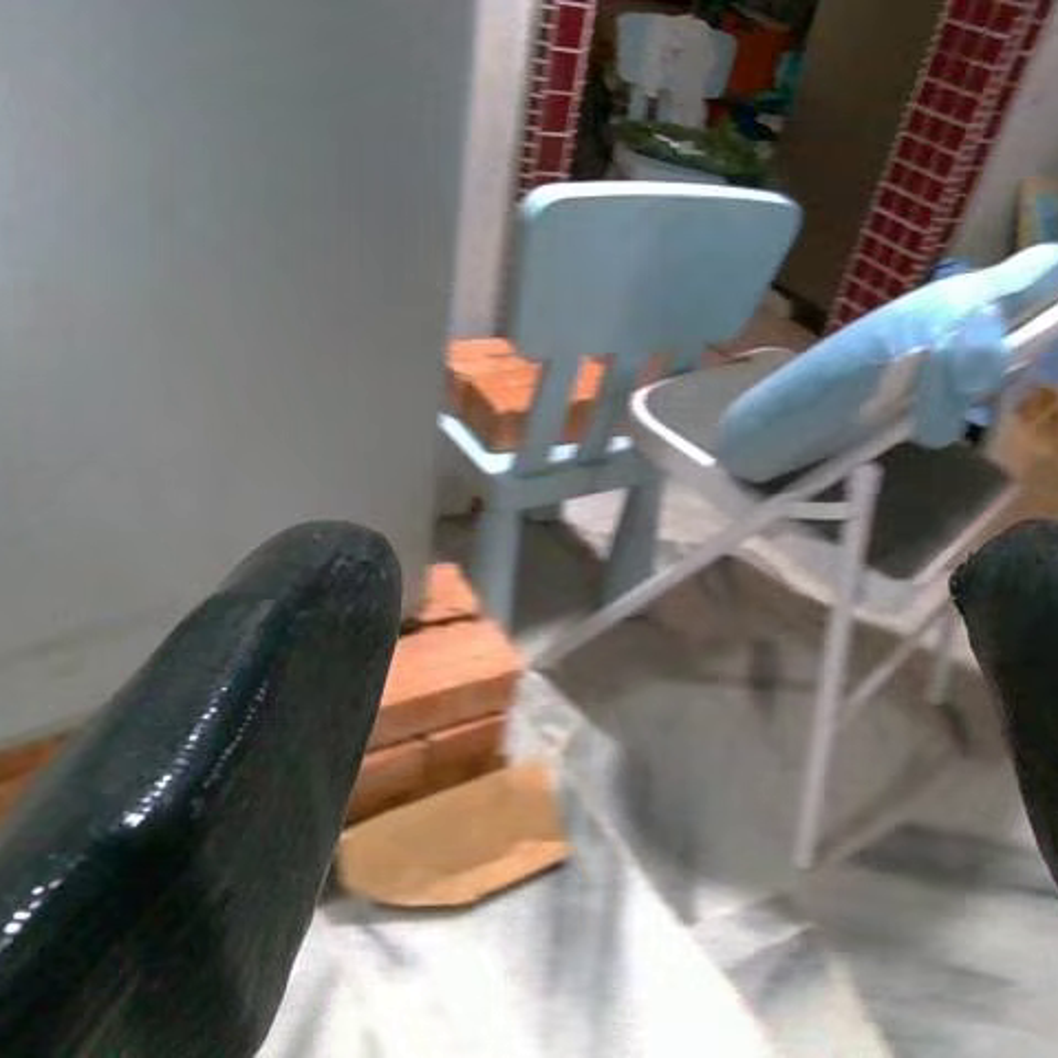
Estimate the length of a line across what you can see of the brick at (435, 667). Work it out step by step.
Real size ≈ 10.3 cm
Endpoints: (423, 628), (452, 723)
Size in pixels = √((452 − 423)² + (723 − 628)²) = 99 px
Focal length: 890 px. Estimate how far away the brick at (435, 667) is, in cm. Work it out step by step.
Depth = focal length × real size / size in pixels = 890 × 10.3 / 99 = 92.6 cm
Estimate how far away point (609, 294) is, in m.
0.929
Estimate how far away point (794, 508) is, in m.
0.857
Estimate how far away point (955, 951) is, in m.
0.967
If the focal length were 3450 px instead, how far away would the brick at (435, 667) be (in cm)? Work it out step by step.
Depth = focal length × real size / size in pixels = 3450 × 10.3 / 99 = 358.9 cm
